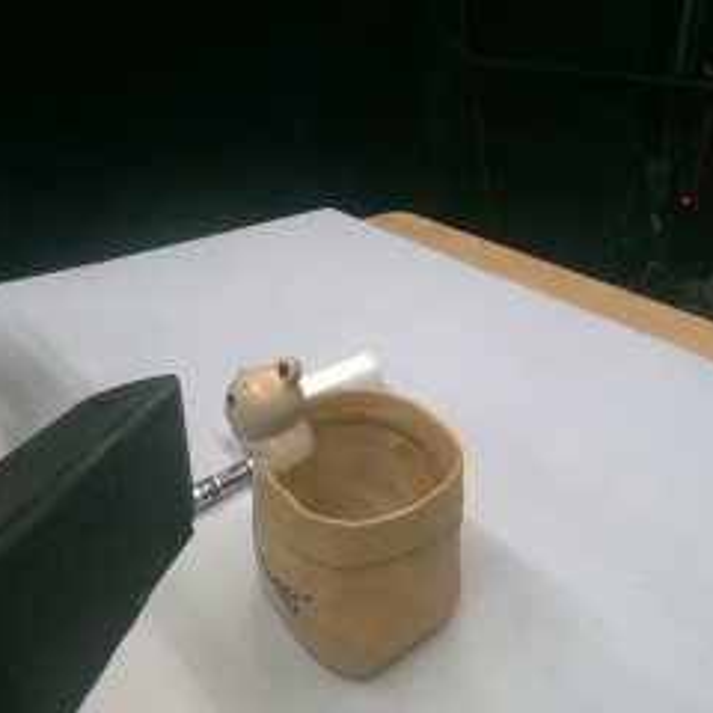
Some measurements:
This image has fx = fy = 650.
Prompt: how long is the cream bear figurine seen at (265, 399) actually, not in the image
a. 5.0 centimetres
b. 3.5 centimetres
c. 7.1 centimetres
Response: b

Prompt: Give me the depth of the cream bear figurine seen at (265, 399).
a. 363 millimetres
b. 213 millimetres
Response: b

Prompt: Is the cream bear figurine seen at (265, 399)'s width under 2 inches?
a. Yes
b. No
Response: a

